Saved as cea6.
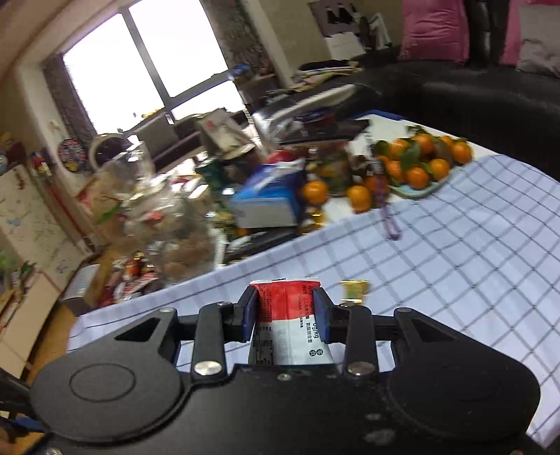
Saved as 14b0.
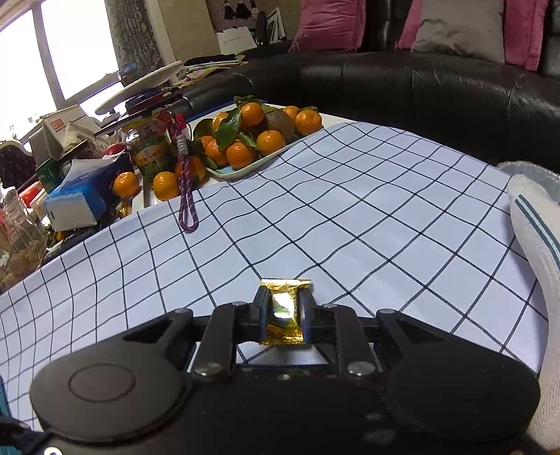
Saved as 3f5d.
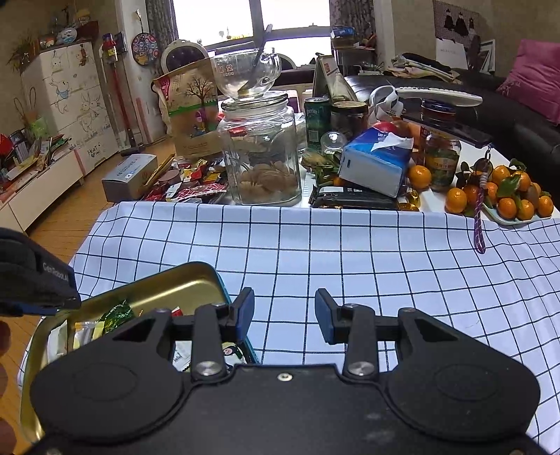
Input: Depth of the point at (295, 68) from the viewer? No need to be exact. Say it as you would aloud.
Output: two thousand five millimetres
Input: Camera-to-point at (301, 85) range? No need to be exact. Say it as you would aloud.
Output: one thousand nine hundred eight millimetres
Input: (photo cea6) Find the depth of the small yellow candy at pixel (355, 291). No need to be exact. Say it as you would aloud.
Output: two hundred seventy-nine millimetres
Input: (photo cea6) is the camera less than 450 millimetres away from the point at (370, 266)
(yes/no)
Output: yes
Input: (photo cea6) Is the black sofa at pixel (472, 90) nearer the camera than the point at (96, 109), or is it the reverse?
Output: the black sofa at pixel (472, 90)
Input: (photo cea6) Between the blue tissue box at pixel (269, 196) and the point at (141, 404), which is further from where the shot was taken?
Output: the blue tissue box at pixel (269, 196)
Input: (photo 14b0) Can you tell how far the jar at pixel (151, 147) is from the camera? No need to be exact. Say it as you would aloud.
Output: three hundred thirty-seven millimetres
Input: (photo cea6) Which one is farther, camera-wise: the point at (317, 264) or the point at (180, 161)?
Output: the point at (180, 161)
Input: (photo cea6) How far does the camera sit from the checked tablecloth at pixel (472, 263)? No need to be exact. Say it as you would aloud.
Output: two hundred forty-eight millimetres
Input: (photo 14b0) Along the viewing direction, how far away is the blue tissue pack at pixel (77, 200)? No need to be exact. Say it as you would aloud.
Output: two hundred sixty-three millimetres
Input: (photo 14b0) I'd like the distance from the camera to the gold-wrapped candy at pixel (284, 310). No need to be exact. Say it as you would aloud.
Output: one hundred twenty-eight millimetres
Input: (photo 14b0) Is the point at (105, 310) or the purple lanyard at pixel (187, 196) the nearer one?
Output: the point at (105, 310)
